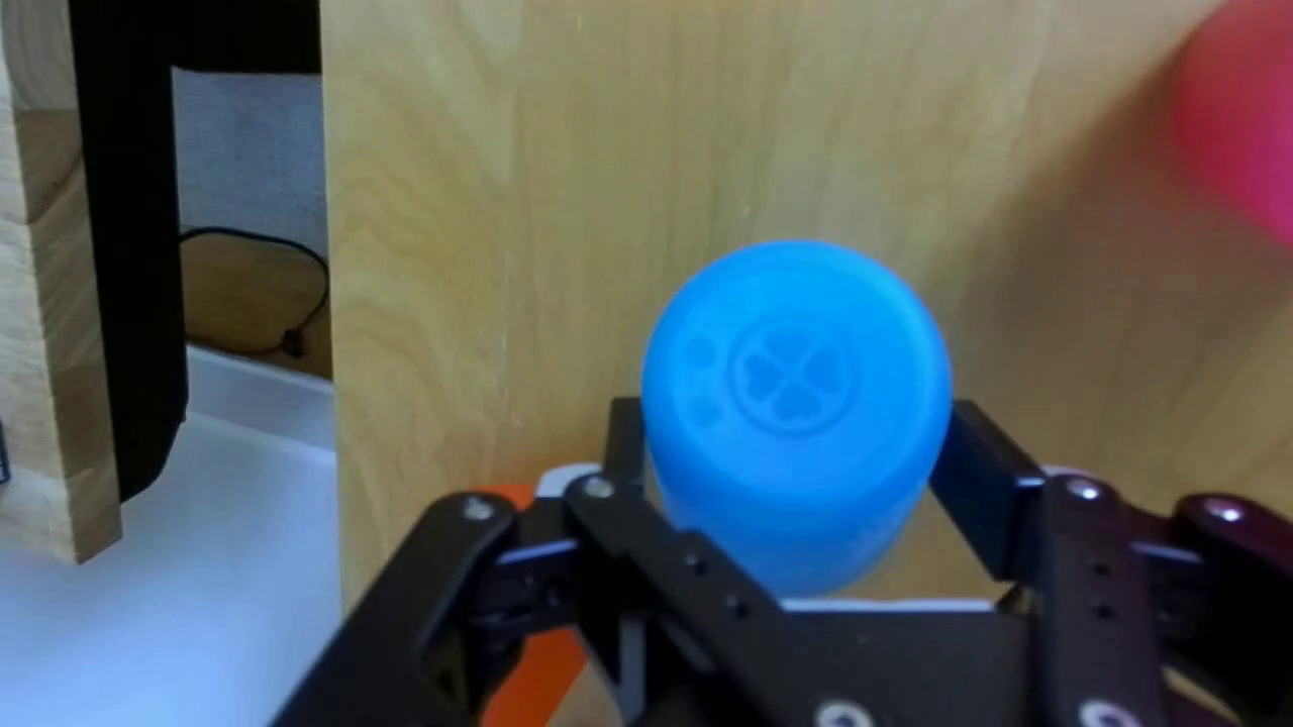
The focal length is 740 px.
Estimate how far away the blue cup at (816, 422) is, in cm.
13.3
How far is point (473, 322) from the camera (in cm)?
25.3
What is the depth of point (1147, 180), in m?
0.188
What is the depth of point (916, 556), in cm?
24.4
